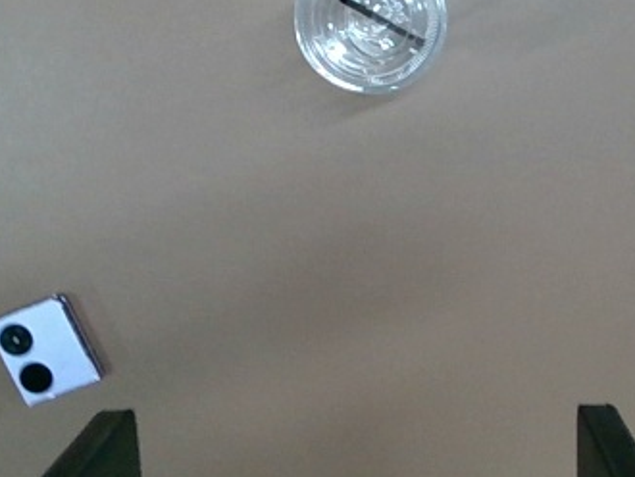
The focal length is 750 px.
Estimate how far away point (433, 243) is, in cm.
64.9
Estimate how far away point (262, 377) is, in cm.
67.7
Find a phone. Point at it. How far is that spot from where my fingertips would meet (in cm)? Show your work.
Where the fingertips would meet: at (359, 420), depth ≈ 16.4 cm
Phone: at (47, 352), depth ≈ 66.1 cm
Ahead = object depth - fingertip depth = 66.1 - 16.4 = 49.7 cm
Right of the fingertips ≈ -31.2 cm
Down from the fingertips ≈ 12.2 cm
Distance = sqrt(ahead^2 + right^2 + down^2) = sqrt(49.7^2 + (-31.2)^2 + 12.2^2) = 59.9 cm
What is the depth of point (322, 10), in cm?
47.7
